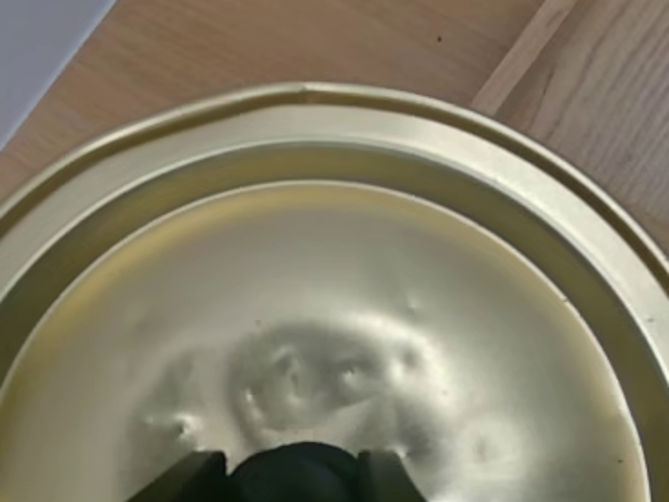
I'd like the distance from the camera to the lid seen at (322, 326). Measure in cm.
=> Around 14.2 cm.
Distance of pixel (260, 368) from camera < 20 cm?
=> yes
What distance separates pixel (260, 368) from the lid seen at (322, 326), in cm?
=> That's roughly 1.5 cm.
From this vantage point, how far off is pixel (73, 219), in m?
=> That's 0.145 m.
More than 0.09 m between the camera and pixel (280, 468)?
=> yes
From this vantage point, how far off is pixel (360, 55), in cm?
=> 25.0 cm, roughly.
